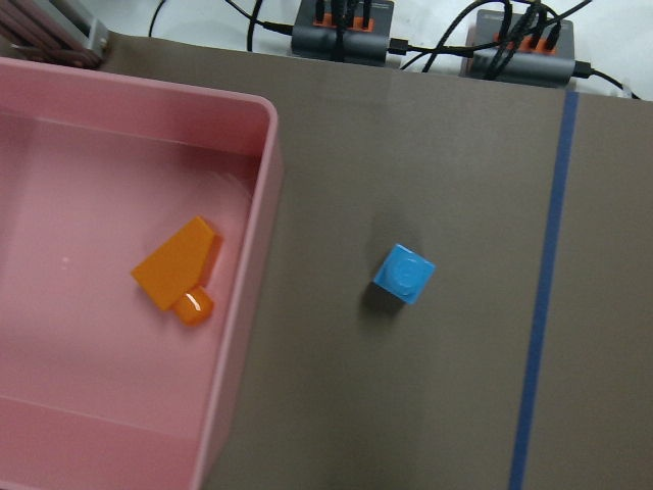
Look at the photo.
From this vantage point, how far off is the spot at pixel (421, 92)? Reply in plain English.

Along the camera's viewing axis, the spot at pixel (421, 92) is 14.6 in out.

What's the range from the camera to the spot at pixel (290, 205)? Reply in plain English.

Seen from the camera, the spot at pixel (290, 205) lies at a depth of 14.4 in.

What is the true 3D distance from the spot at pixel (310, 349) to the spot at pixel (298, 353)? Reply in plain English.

Going straight from the spot at pixel (310, 349) to the spot at pixel (298, 353) covers 0.4 in.

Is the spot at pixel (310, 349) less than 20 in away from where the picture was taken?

yes

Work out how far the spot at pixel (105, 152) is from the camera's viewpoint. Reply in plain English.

The z-distance from the camera to the spot at pixel (105, 152) is 14.8 in.

